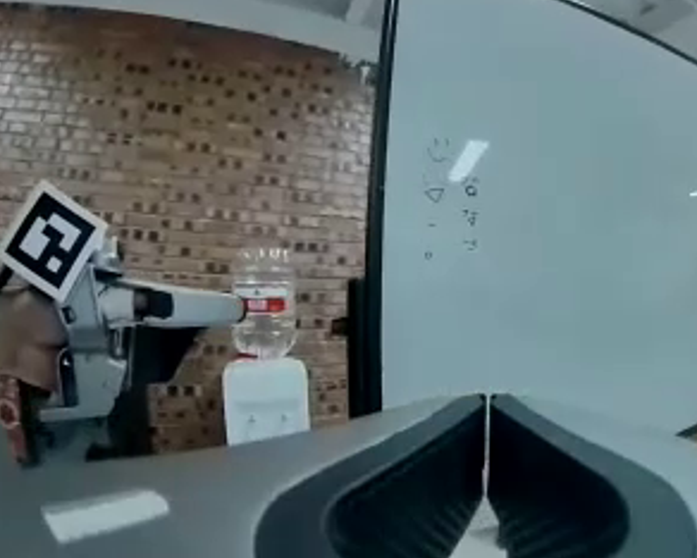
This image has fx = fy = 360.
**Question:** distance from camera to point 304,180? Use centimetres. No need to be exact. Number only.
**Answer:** 163

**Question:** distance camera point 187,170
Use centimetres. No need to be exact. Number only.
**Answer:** 151

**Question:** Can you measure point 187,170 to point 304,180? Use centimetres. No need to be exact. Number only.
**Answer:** 49

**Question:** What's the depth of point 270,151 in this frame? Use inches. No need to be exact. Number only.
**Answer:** 63

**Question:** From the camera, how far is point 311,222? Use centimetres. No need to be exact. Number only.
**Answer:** 163

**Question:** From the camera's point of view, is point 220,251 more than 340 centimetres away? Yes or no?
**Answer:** No

